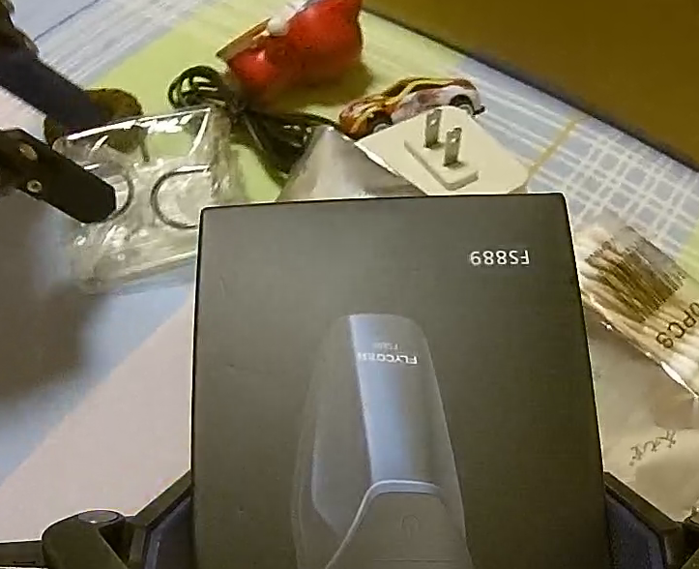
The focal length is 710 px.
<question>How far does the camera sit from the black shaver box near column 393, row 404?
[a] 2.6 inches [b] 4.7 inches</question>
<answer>b</answer>
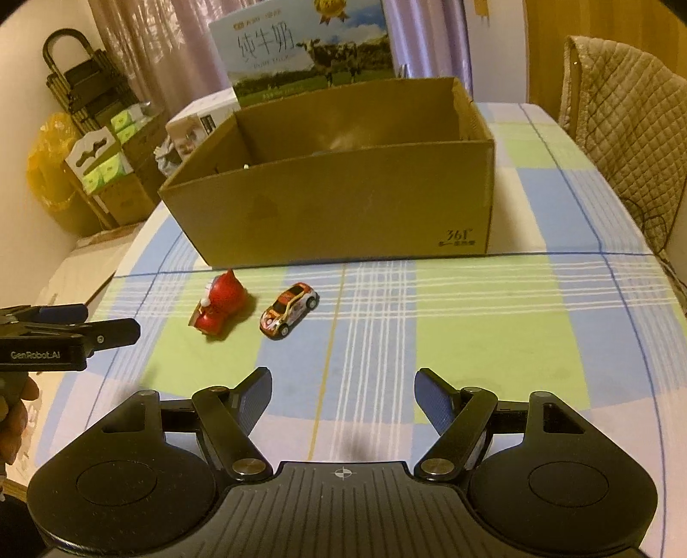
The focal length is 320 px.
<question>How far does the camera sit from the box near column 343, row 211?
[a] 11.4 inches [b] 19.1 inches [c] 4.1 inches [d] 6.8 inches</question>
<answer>a</answer>
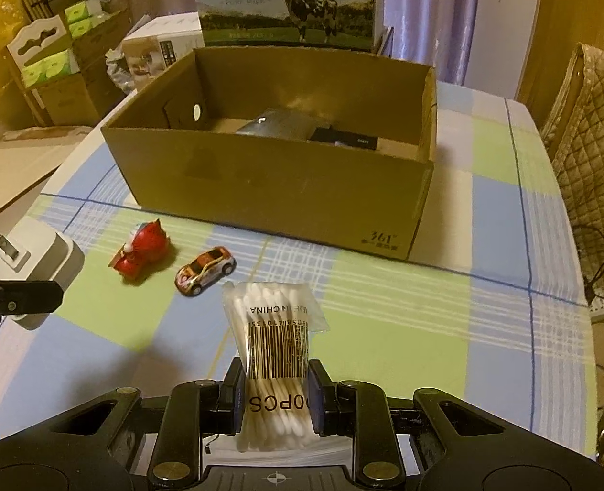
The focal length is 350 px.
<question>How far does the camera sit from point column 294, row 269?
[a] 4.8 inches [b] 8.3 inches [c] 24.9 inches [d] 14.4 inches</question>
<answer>d</answer>
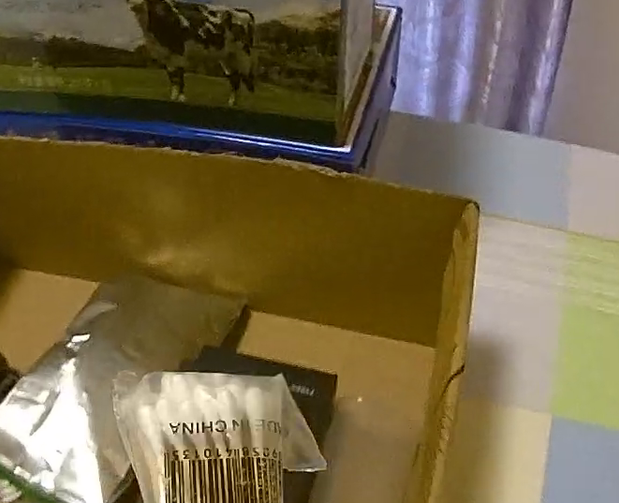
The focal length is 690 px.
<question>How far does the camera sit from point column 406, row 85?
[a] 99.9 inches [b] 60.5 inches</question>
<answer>b</answer>
